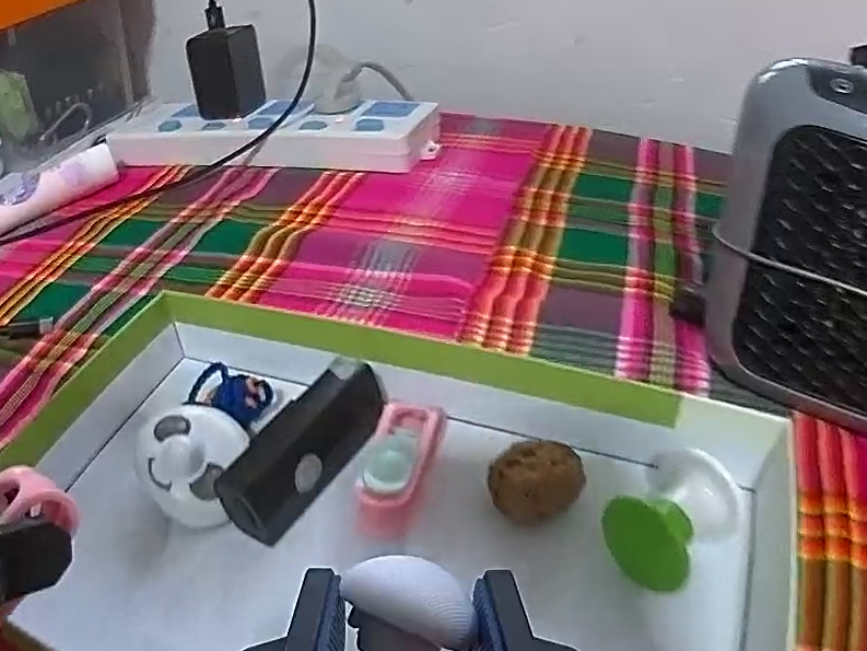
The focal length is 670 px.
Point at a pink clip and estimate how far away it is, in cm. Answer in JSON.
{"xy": [390, 489], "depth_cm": 19.6}
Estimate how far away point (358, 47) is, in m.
0.527
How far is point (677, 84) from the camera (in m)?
0.456
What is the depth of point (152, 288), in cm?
32.7
